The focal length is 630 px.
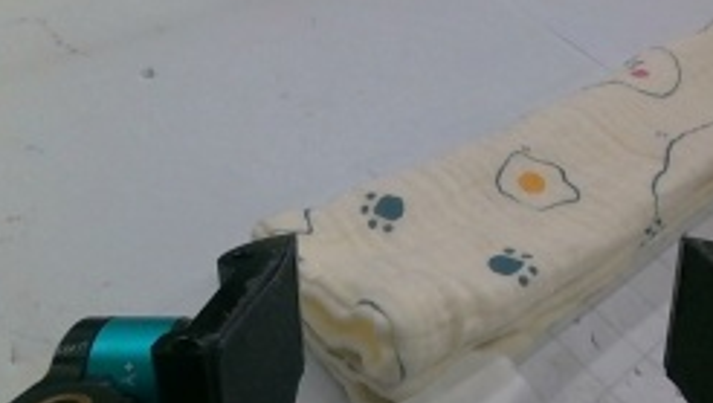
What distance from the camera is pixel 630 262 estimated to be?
0.21 meters

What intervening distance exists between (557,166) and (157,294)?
5.65 inches

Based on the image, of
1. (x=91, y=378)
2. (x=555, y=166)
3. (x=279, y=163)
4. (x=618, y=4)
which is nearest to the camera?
(x=91, y=378)

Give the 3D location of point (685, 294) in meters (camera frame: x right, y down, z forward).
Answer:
(0.056, 0.016, 0.100)

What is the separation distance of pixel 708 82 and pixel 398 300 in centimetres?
20.1

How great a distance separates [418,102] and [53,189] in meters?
0.15

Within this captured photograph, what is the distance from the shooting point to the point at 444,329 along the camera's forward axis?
6.36 inches

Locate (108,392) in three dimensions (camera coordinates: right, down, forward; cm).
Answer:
(-2.7, 2.1, 7.1)

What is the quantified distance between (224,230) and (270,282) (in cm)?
13.9

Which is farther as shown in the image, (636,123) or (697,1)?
(697,1)

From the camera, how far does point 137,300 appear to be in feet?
0.67

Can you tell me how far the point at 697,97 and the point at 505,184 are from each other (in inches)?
4.45

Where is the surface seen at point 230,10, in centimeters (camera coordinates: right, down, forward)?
(-5.9, -9.2, 32.0)

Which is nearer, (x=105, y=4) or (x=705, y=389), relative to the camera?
(x=705, y=389)

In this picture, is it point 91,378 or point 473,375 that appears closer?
point 91,378

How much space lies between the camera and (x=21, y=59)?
0.930 ft

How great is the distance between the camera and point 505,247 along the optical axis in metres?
0.19

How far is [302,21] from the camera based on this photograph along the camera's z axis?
1.044 ft

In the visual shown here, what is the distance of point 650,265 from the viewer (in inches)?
8.72

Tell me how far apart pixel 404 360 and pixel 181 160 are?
131mm

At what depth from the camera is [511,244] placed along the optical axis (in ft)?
0.63

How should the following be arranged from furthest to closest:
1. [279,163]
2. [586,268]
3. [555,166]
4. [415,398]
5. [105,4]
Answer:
[105,4], [279,163], [555,166], [586,268], [415,398]

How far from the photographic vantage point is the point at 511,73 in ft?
0.98
